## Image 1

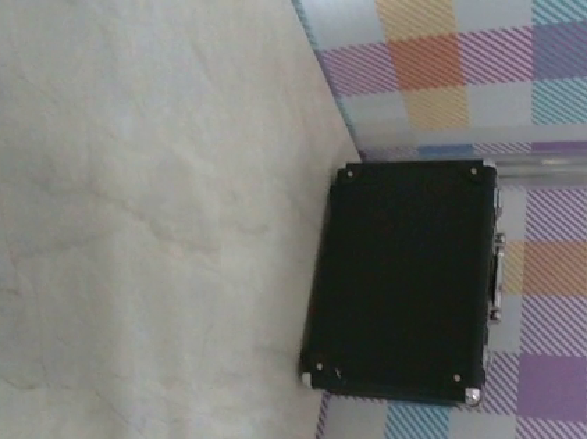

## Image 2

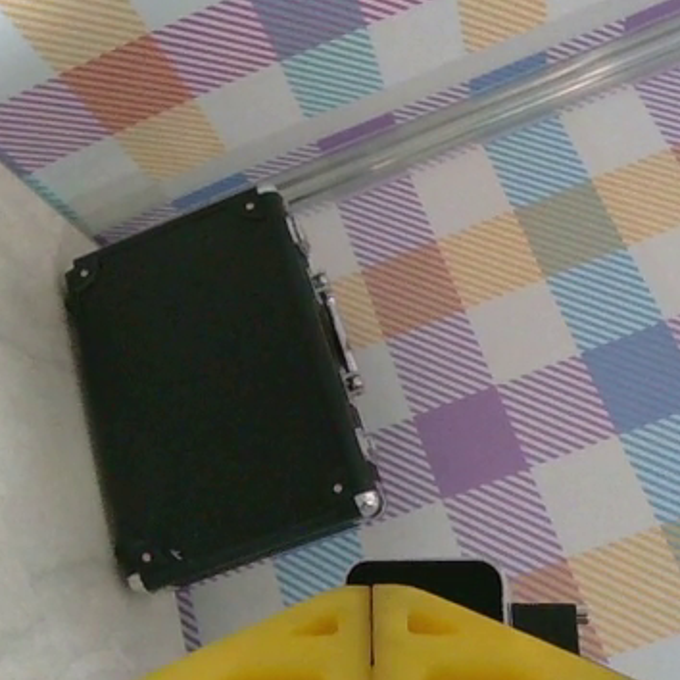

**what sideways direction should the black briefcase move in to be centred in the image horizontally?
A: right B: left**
A

